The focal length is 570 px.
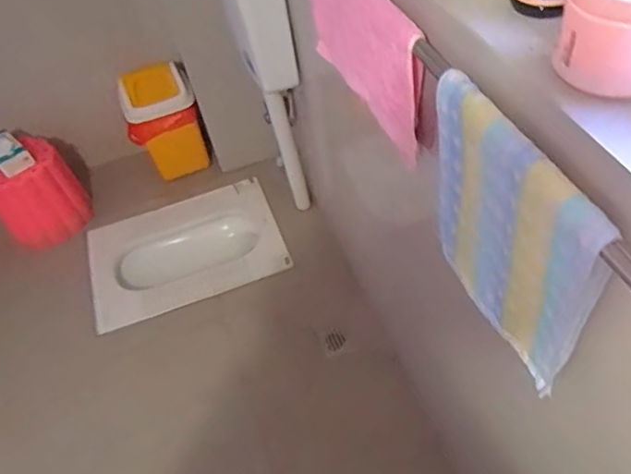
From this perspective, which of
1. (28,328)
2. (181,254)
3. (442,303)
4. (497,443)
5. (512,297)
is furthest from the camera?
(181,254)

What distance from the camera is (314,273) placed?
1.689 meters

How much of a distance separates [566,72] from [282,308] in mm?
1267

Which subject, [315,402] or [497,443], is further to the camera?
[315,402]

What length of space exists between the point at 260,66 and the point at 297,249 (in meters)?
0.611

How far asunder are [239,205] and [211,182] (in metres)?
0.204

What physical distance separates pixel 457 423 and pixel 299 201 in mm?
876

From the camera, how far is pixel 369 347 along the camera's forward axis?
4.902 feet

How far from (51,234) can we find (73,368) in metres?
0.630

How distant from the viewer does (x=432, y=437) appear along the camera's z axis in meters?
1.356

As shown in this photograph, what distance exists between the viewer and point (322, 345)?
1525 millimetres

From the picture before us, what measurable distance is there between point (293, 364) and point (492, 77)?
3.562 feet

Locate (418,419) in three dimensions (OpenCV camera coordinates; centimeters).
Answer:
(25.7, 45.2, 138.8)

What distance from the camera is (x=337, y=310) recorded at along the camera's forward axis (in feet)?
5.141

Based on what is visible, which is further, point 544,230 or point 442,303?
point 442,303

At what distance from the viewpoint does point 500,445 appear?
4.176 feet

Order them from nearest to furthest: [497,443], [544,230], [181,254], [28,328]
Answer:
[544,230] → [497,443] → [28,328] → [181,254]

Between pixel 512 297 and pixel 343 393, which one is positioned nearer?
pixel 512 297

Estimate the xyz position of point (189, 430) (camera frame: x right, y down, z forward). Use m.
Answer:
(-0.311, 0.483, 1.453)

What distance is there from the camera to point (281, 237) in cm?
183.7

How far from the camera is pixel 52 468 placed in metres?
1.385

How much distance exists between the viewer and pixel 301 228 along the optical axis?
6.028ft

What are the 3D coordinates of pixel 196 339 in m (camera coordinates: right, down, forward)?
(-0.326, 0.285, 1.611)
